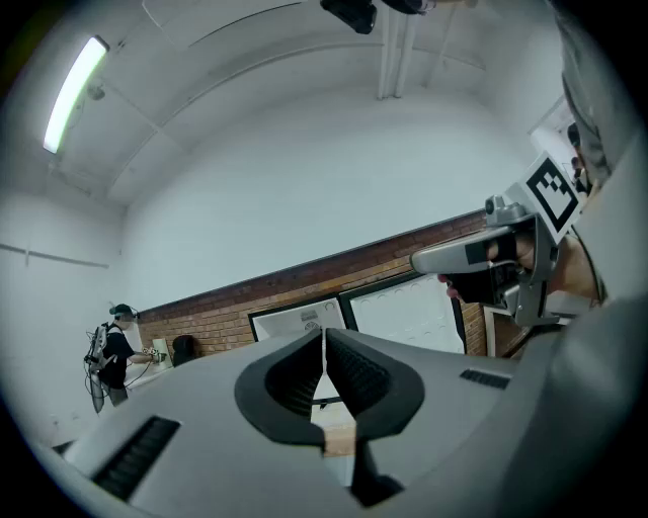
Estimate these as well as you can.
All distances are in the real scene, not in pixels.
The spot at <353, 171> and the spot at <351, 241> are 49.3 cm apart.
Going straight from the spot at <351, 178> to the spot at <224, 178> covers 103.8 cm.
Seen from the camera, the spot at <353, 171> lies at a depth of 94.7 cm.
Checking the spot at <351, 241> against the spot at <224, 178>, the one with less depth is the spot at <351, 241>.
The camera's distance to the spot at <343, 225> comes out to 90.5 cm.
